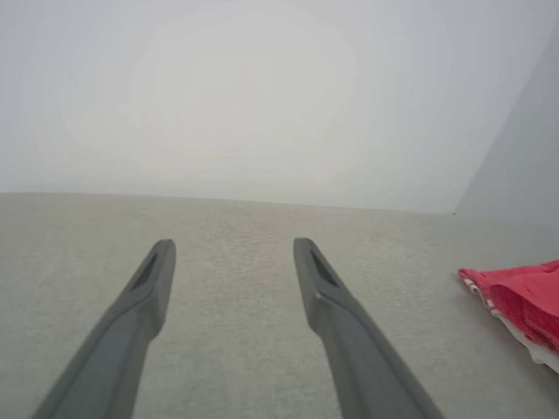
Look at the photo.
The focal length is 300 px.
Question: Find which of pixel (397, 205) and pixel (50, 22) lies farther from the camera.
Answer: pixel (397, 205)

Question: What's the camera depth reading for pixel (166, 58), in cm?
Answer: about 45.2 cm

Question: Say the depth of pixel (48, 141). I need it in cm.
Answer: about 46.7 cm

